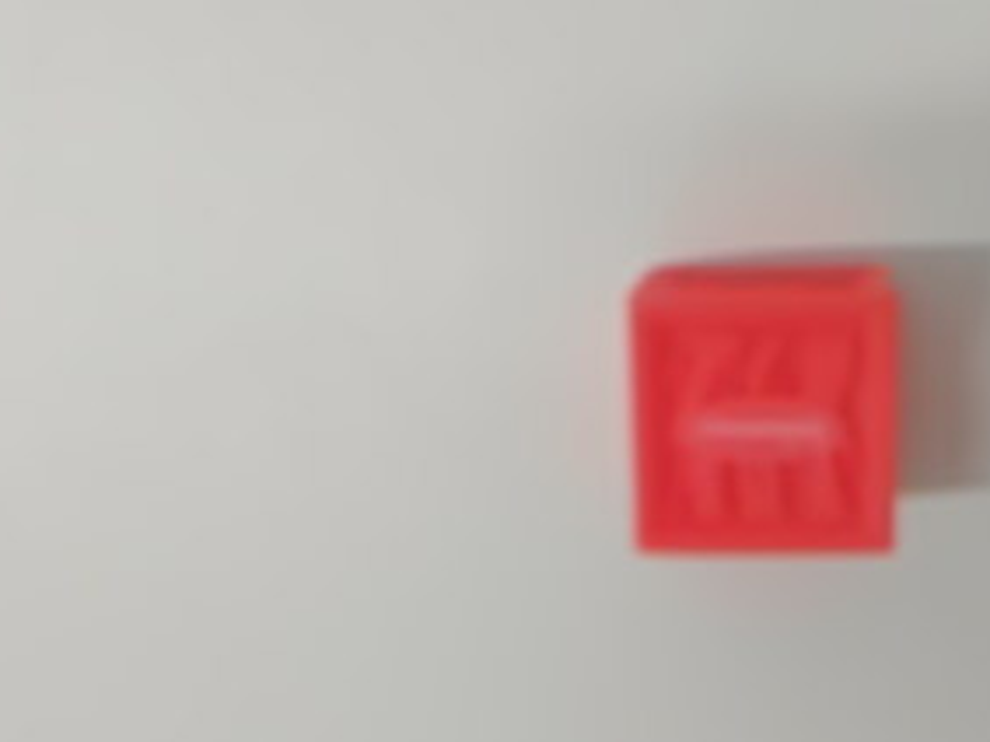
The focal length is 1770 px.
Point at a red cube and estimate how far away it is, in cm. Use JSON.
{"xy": [760, 362], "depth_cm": 35.3}
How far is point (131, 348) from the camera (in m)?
0.404
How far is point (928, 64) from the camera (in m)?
0.385
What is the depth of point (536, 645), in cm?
42.2
